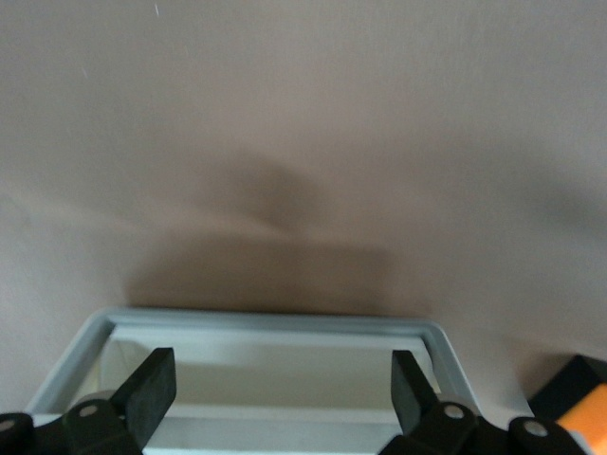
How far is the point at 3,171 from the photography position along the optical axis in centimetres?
24.9

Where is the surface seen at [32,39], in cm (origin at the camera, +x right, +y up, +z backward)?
(-15.6, 10.9, -20.8)

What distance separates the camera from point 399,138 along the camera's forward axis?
23.2cm

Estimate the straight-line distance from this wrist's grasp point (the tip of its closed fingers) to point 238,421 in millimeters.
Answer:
95

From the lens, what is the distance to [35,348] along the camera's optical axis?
336mm

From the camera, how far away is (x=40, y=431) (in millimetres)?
102

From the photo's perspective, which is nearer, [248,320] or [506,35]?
[506,35]

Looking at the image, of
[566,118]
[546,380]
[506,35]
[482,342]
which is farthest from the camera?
[546,380]

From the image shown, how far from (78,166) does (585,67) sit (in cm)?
31.9

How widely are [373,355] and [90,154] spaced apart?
25.7 cm

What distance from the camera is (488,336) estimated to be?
317mm

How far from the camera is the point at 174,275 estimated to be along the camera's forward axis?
29.0cm

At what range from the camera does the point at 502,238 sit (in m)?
0.27

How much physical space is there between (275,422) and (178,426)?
2.39 inches

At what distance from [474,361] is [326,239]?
0.19 meters

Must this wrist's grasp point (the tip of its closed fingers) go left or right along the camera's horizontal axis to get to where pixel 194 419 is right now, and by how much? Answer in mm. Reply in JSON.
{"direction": "left", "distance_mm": 60}

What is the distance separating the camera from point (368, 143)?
0.768 feet

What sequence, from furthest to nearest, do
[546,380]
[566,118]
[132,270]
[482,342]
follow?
[546,380]
[482,342]
[132,270]
[566,118]

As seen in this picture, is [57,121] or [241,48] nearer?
[241,48]

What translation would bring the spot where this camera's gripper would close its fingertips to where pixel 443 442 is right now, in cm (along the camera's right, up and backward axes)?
(4.4, 1.0, 7.4)

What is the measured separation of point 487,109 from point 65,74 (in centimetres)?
25.4

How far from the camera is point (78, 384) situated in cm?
24.7

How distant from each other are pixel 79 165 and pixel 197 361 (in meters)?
0.17

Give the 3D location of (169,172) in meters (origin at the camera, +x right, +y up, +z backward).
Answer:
(-0.092, 0.039, -0.247)

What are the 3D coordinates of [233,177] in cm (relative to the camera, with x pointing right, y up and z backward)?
(-4.9, 3.6, -24.8)

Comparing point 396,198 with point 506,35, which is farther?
point 396,198

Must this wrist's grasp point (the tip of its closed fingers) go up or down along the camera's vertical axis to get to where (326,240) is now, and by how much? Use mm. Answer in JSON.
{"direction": "up", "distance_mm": 56}
